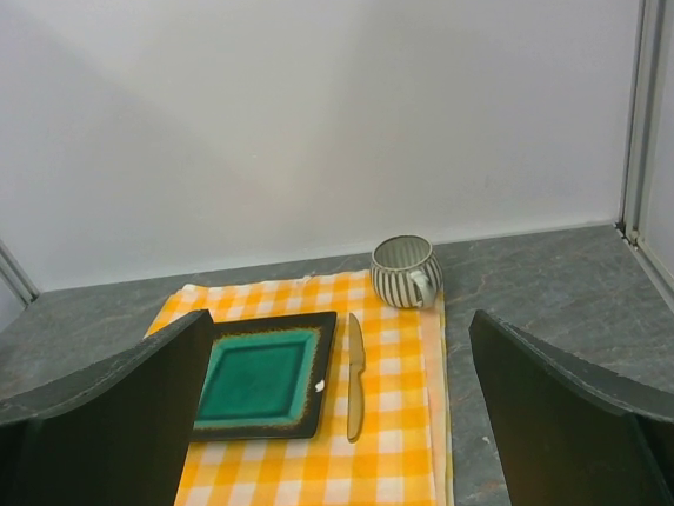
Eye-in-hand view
Answer this for the image: pixel <507, 441> closer to the camera than pixel <58, 334>? Write 1 for yes and 0 for no. 1
Answer this for the image: pixel <251, 35> closer to the camera than pixel <434, 386>? Write 1 for yes and 0 for no. 0
How far into the scene is pixel <288, 303>, counting from the camera? Tell me briefly. The distance from the camera to pixel <288, 303> is 72.5cm.
In this picture, how far from the camera is pixel <200, 75>? Tell me briefly. The camera sees pixel <200, 75> at a depth of 71.2cm.
In this picture, how far from the camera is pixel <362, 308>? Tell me briefly. The range from the camera to pixel <362, 308> is 66.5cm.
